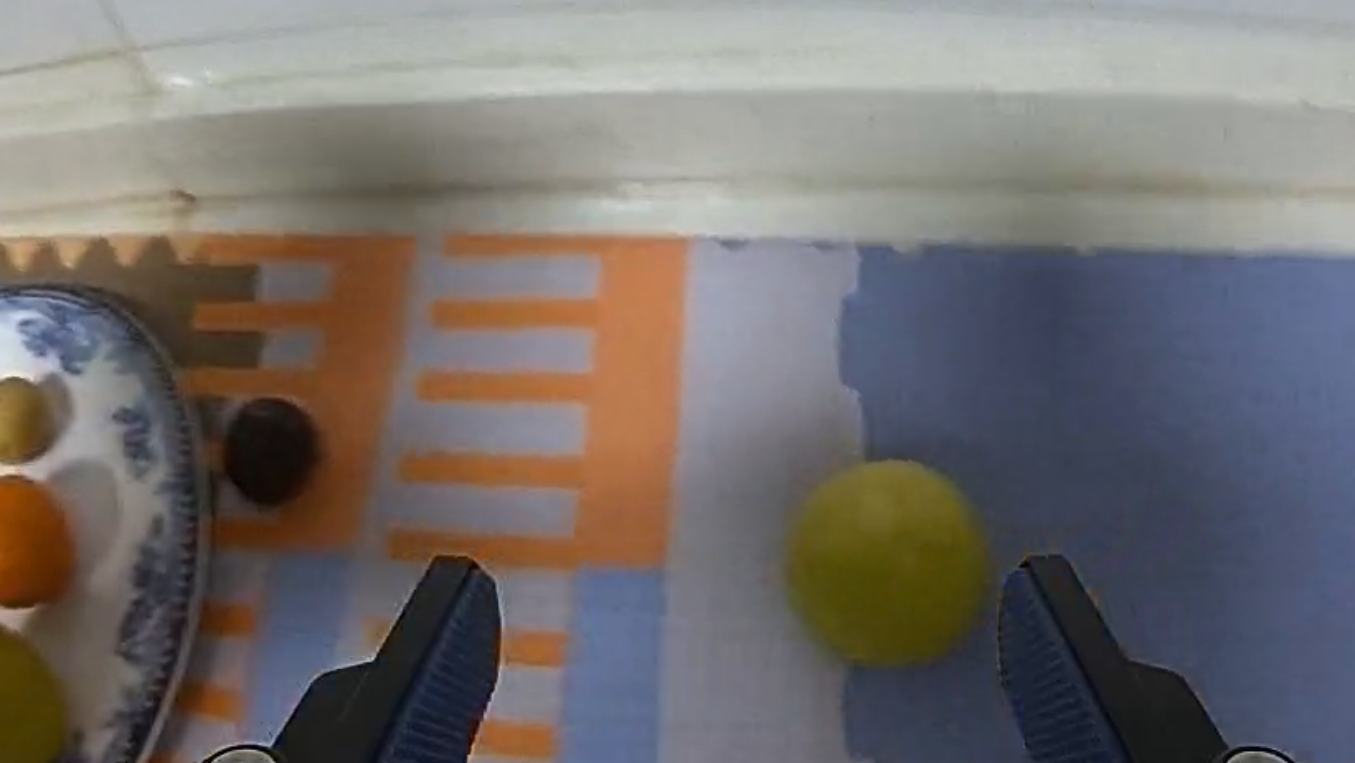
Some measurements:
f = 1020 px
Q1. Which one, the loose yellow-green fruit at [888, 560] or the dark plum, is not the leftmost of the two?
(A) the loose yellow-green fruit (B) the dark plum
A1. (A) the loose yellow-green fruit

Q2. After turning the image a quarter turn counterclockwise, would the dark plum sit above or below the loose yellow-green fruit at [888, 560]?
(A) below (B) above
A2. (A) below

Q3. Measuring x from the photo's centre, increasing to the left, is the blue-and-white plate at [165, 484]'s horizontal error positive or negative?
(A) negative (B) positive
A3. (B) positive

